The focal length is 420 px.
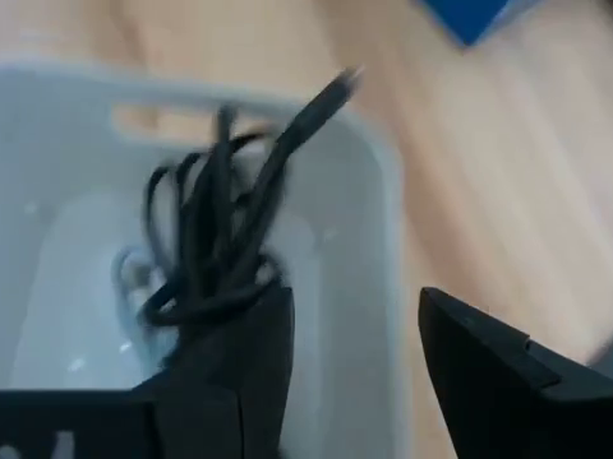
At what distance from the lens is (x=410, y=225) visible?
0.233m

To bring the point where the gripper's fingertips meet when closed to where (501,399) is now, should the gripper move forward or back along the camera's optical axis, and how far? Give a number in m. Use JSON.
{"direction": "back", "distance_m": 0.041}

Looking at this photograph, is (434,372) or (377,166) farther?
(377,166)

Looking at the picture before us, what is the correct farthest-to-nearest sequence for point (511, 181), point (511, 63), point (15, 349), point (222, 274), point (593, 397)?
point (511, 63), point (511, 181), point (15, 349), point (222, 274), point (593, 397)

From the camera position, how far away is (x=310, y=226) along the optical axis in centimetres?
21.3

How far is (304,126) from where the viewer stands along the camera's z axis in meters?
0.135

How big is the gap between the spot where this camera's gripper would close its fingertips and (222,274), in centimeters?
4.8

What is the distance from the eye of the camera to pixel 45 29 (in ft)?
0.729

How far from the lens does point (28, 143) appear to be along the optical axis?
0.152m

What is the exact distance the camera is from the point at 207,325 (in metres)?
0.131

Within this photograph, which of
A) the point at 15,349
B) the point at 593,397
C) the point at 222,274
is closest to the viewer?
the point at 593,397

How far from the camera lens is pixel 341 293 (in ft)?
0.627

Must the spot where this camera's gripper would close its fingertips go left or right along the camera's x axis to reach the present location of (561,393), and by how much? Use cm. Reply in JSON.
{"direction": "right", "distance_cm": 2.1}

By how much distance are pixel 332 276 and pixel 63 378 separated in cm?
12.1

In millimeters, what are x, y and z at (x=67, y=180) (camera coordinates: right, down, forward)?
(-103, -21, 182)

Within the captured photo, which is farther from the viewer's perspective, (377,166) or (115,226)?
(115,226)

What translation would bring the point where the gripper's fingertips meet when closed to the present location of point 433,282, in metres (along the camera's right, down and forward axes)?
(0.055, 0.010, 0.115)

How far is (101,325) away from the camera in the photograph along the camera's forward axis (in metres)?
0.178

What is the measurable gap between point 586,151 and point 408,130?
0.141m

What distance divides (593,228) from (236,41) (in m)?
0.257

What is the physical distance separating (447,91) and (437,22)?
0.058m

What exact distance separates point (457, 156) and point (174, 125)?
0.556ft

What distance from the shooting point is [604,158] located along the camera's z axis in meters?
0.289

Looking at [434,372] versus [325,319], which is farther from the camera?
[325,319]

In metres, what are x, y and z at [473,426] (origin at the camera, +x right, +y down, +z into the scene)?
(0.032, 0.038, 0.077)

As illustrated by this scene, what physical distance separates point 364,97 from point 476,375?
0.211m

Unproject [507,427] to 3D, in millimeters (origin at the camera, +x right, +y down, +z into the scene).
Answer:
(33, 32, 66)
